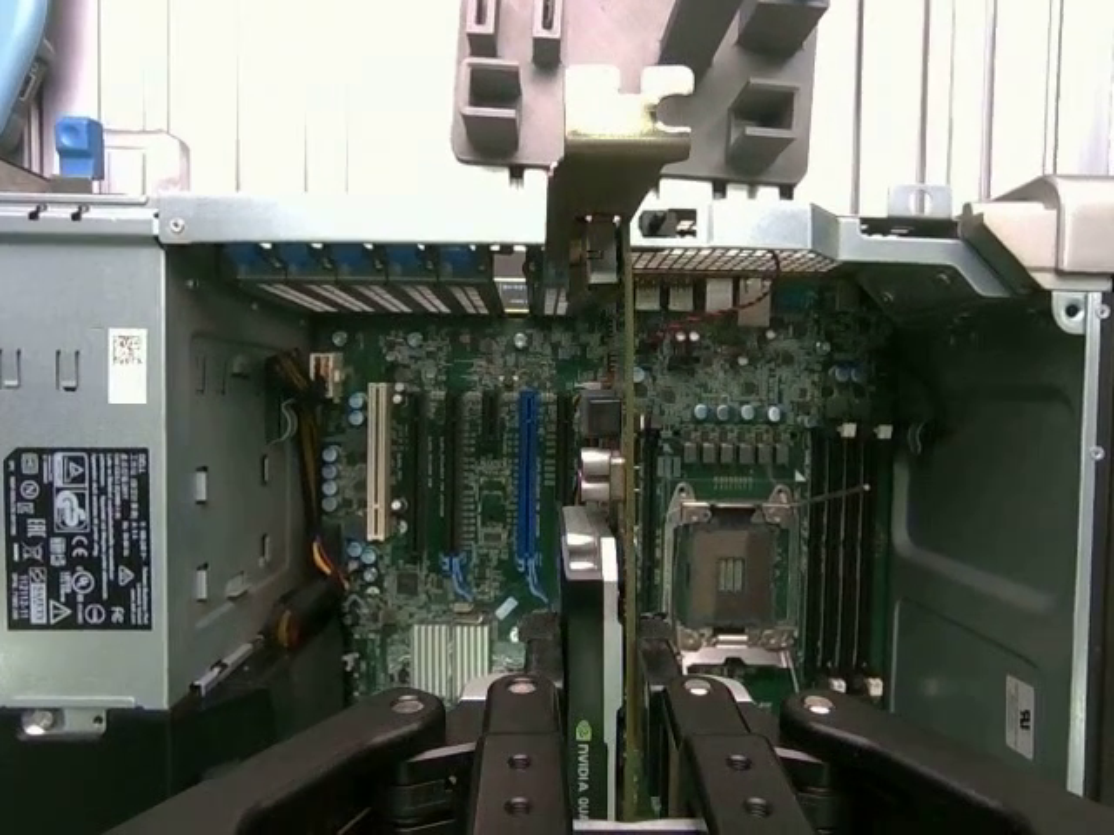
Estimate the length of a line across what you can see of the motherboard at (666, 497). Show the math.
Actual size ≈ 31.4 cm
Endpoints: (325, 520), (883, 484)
Size in the image = √((883 − 325)² + (520 − 484)²) = 559 px
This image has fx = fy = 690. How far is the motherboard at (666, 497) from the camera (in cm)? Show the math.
Depth = focal length × actual size ÷ size in the image = 690 × 31.4 ÷ 559 = 38.8 cm
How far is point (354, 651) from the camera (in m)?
0.382
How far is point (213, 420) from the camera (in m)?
0.271
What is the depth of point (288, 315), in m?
0.346
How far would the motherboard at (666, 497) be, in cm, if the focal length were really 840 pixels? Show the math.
Depth = focal length × actual size ÷ size in the image = 840 × 31.4 ÷ 559 = 47.2 cm
